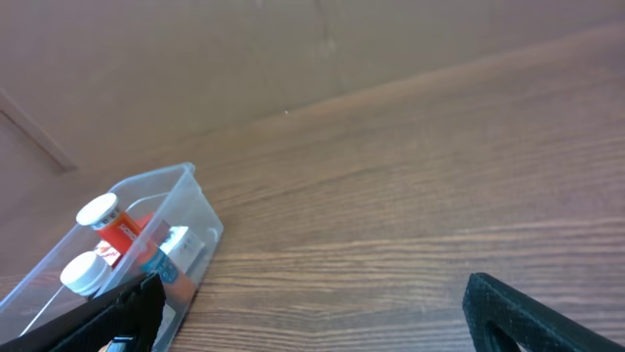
- the container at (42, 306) in-plane end effector correction (inches; use signs: + is right and down): [-10.4, +6.9]
- fingertip plane to the container (inches): 6.1
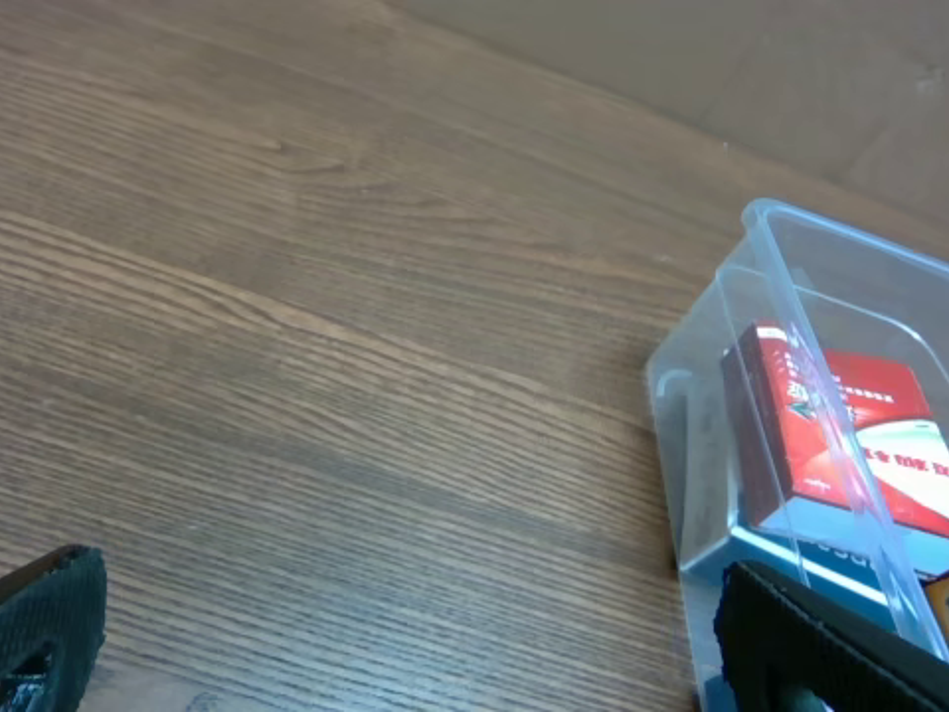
- fingertip plane to the container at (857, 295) (inches): 8.5
